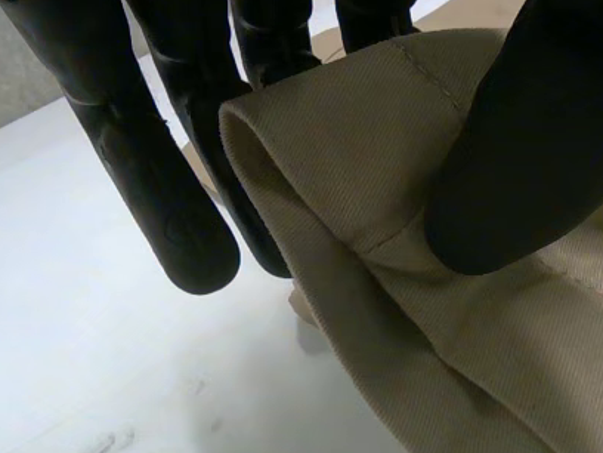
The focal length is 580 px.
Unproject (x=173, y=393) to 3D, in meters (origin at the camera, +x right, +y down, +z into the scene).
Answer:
(-0.055, 0.072, 0.249)

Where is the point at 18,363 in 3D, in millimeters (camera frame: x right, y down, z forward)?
(-146, 71, 308)

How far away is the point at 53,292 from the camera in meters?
0.353

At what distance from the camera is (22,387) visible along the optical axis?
29.0 centimetres

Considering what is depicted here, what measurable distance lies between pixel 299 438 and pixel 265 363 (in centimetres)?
4.4

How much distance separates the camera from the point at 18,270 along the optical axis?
1.290ft

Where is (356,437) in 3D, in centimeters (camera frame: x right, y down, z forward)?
(1.9, 7.4, 19.8)

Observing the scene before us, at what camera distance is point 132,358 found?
0.277 meters

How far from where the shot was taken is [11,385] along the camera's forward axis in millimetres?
295

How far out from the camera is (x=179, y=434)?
0.752 feet

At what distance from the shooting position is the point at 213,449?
0.713 feet

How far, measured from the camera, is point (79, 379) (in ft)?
0.917

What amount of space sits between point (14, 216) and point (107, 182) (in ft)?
0.262

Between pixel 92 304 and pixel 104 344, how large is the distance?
0.040 meters

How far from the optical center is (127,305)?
31.4 cm

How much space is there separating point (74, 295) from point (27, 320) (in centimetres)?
2.9
